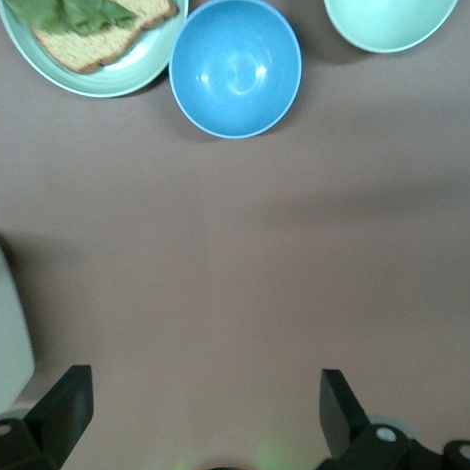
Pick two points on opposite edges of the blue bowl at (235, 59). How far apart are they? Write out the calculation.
Real size ≈ 13.5 cm
Opposite edges: (169, 68), (301, 68)
Apparent size = 301 − 169 = 132 px
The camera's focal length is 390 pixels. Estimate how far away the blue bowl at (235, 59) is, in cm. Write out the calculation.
Distance from the camera = focal length × real size ÷ apparent size = 390 × 13.5 ÷ 132 = 39.9 cm
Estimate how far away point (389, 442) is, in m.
0.101
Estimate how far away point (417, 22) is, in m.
0.396
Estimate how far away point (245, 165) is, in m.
0.480
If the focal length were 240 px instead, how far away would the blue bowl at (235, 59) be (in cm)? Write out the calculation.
Distance from the camera = focal length × real size ÷ apparent size = 240 × 13.5 ÷ 132 = 24.5 cm
